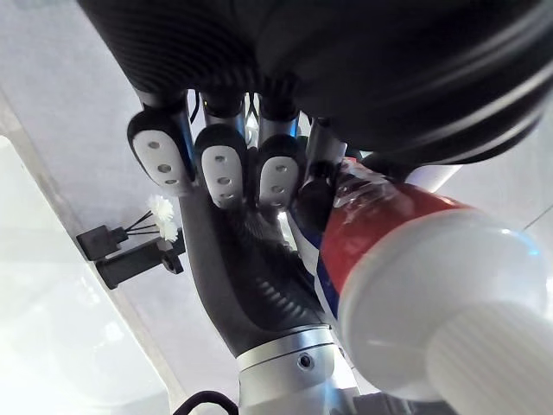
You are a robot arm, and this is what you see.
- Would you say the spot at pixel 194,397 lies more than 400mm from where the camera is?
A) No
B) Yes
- A
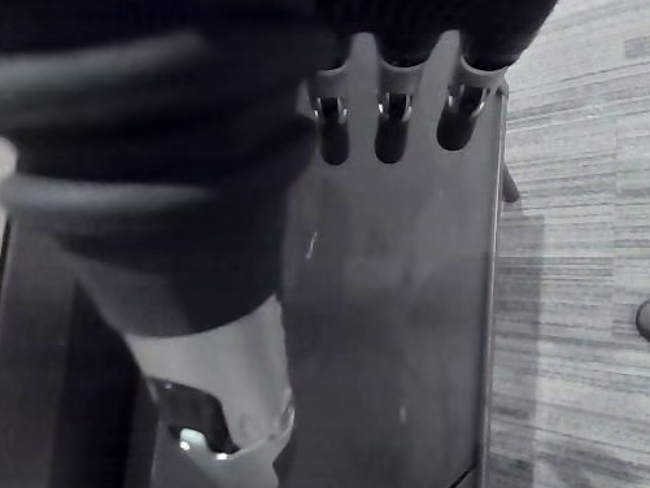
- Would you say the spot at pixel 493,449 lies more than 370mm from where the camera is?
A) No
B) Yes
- B
